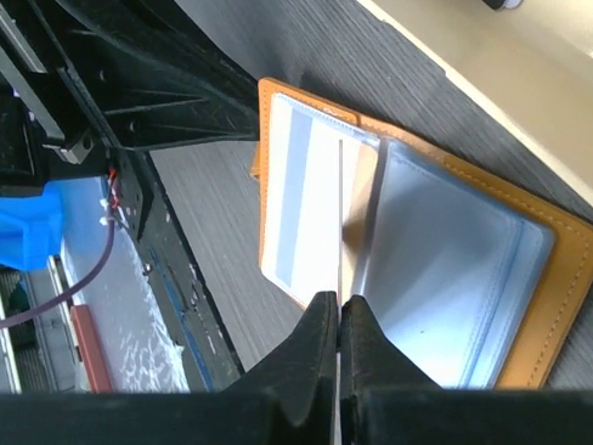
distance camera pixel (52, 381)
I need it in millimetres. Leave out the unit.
3713
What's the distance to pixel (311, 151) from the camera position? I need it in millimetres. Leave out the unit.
216
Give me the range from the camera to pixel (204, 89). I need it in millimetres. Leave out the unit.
234
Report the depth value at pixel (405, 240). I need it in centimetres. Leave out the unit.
18.0
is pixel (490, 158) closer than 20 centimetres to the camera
yes
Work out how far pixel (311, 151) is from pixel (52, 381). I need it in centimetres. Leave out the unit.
402.7
